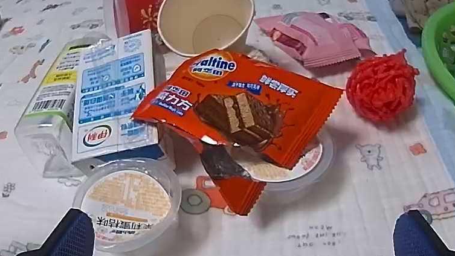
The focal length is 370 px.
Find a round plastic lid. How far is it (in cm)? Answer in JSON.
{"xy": [301, 169], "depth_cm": 21.6}
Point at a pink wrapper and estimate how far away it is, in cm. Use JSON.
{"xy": [319, 30], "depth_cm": 34.8}
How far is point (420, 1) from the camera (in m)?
1.051
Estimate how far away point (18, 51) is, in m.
0.468
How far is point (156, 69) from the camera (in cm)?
27.3
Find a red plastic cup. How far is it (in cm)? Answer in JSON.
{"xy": [135, 6], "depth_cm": 35.6}
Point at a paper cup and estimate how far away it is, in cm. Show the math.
Position in the image: (208, 15)
Edges: (157, 24), (254, 2)
Span in pixels = √((254 - 157)² + (24 - 2)²) = 99 px
Actual span ≈ 8.0 cm
Depth = focal length × actual span / span in pixels = 370 × 8.0 / 99 = 29.9 cm
